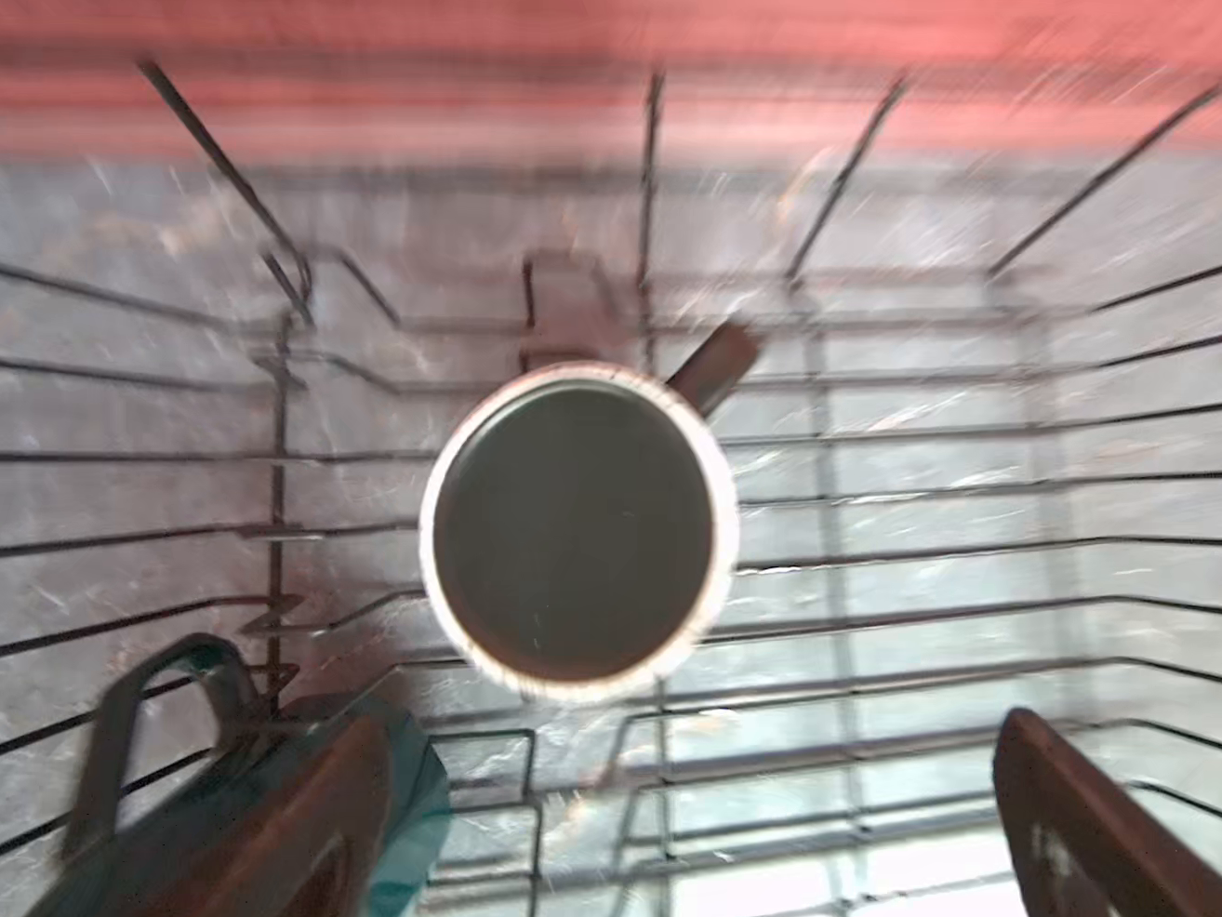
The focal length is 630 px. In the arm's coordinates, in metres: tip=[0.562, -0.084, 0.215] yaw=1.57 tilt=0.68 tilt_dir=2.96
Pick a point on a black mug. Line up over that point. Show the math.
Black mug: at (577, 519)
Where the gripper would land: (653, 654)
Gap right in the picture ≈ -0.021 m
Gap up in the picture ≈ 0.032 m
Picture right, in the arm's axes = (cos(yaw), sin(yaw)) = (cos(1.57), sin(1.57)) = (0.001, 1.000)
Picture up, in the arm's axes = (-sin(yaw), cos(yaw)) = (-1.000, 0.001)
Move = gap right * picture right + gap up * picture up = -0.021 * (0.001, 1.000) + 0.032 * (-1.000, 0.001) = (-0.032, -0.021) m
Goal = tip + move = (0.562, -0.084) + (-0.032, -0.021) = (0.530, -0.105) m
Length of the move = sqrt((-0.032)^2 + (-0.021)^2) = 0.038 m
Lined up before moving (within 0.02 m)? 0.038 >= 0.02, so no
